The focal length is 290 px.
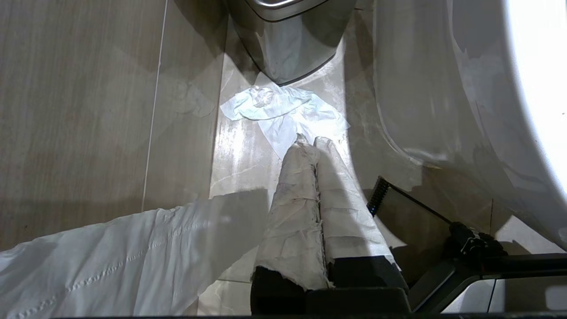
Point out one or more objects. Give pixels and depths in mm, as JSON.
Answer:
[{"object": "tissue", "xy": [284, 112], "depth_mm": 631}]

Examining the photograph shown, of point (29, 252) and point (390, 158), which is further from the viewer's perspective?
point (390, 158)

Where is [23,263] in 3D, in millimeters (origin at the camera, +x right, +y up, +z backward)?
(-78, -29, -85)

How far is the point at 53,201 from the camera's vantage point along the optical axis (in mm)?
224

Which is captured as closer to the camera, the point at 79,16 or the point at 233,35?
the point at 79,16

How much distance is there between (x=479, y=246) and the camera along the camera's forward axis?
45.6 centimetres

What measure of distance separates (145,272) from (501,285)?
0.430 m

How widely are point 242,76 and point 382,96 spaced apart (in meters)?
0.314

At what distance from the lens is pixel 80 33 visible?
0.745ft

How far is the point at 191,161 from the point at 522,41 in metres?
0.461

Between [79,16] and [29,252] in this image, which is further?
[79,16]

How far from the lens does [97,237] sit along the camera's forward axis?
0.357 feet

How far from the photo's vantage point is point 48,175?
216mm

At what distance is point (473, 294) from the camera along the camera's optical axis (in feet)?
1.216

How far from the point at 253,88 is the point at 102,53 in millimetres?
394

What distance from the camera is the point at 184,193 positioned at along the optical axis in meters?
0.497

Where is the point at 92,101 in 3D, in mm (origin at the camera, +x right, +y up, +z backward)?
(-169, 58, -252)

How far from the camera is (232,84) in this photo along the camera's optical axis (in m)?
0.644
